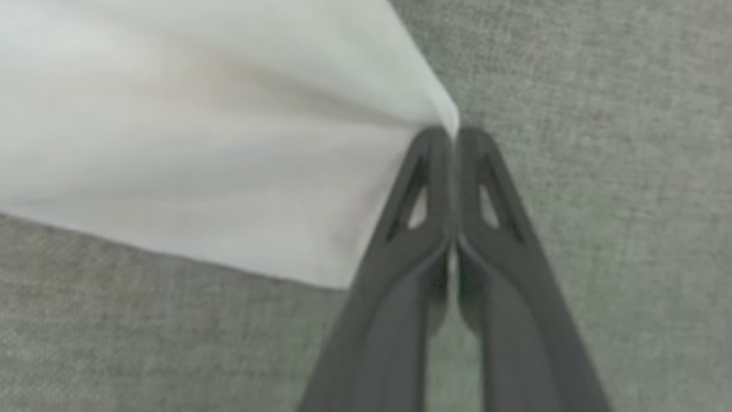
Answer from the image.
Q: Camera-to-surface at [508, 99] range (mm)? A rough figure will do.
A: 107mm.
Q: Camera-to-surface at [89, 174] range (mm)? A rough figure will do.
A: 97mm.
Q: Camera-to-surface at [553, 196] range (mm)? A rough figure will do.
A: 114mm.
Q: Camera-to-surface at [611, 148] range (mm)? A rough figure will do.
A: 114mm.
Q: Camera-to-surface at [244, 384] range (mm)? A rough figure will do.
A: 112mm.
Q: Camera-to-surface at [294, 280] range (mm)? A rough figure will do.
A: 110mm.
Q: I want to know how far the surface at [41, 333] is from the camera. (Unit: mm) A rough figure will do.
A: 102mm.
